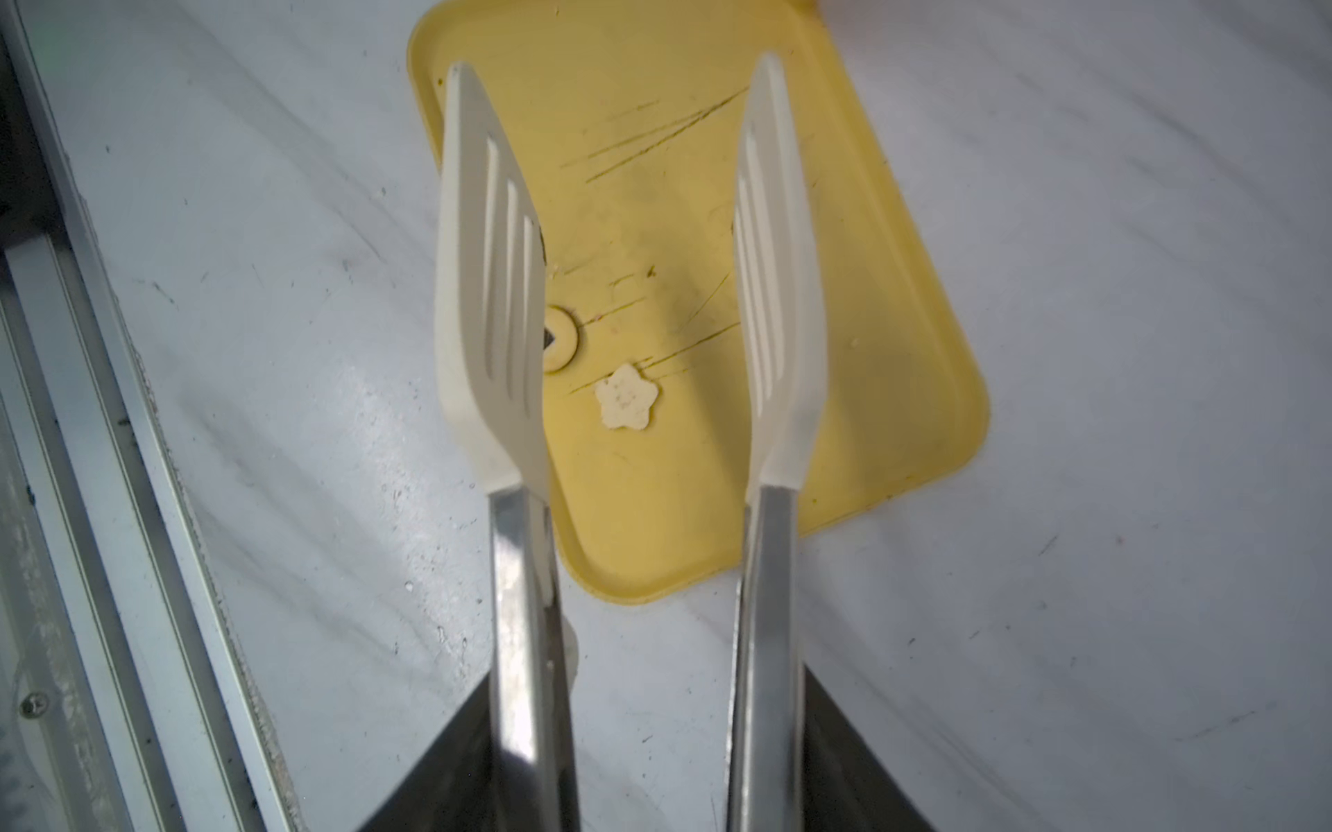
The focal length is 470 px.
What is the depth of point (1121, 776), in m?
0.220
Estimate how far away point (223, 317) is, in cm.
23.2
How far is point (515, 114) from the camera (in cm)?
25.1
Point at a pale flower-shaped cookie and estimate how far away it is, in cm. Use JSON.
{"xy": [626, 394], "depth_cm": 22.6}
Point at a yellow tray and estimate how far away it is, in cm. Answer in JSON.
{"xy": [612, 82], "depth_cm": 25.6}
